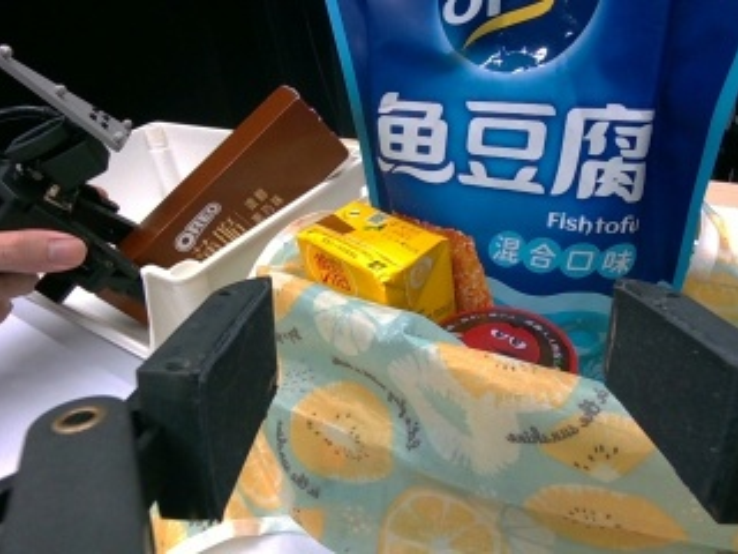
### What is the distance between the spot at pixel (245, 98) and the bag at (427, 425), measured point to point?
Around 162.2 centimeters.

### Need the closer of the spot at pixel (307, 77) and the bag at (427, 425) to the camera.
The bag at (427, 425).

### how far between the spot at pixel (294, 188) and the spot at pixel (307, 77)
Around 137.7 centimeters.

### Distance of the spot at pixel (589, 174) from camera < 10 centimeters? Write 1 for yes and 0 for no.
0

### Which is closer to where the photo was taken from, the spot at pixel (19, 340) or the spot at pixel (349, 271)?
The spot at pixel (349, 271).

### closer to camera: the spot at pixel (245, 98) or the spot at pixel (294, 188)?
The spot at pixel (294, 188).

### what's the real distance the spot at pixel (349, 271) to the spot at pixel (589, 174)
Around 10.5 centimeters.

